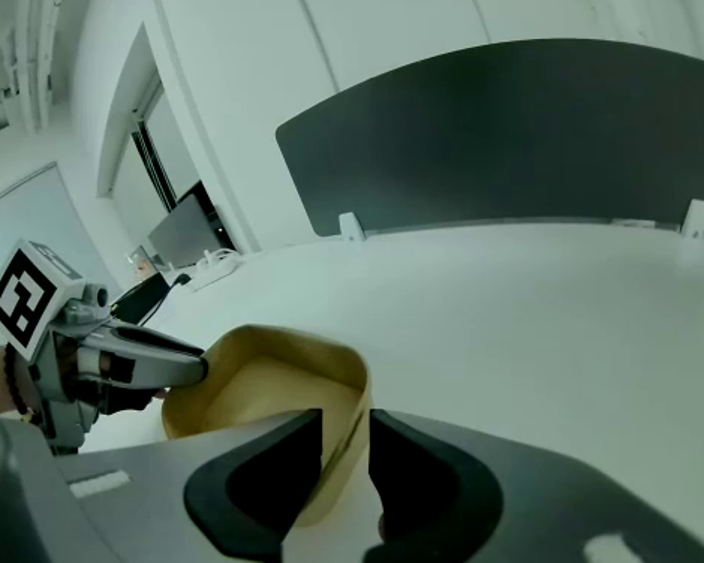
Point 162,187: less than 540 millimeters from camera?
nope

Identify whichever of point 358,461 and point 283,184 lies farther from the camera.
point 283,184

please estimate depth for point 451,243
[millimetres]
322

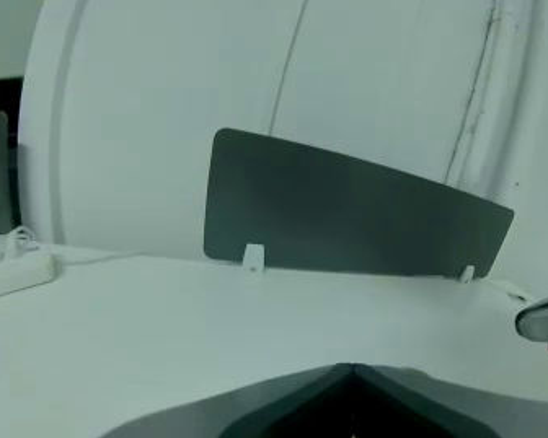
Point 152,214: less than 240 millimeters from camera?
nope

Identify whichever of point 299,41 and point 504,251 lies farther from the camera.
point 504,251

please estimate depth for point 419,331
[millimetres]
354

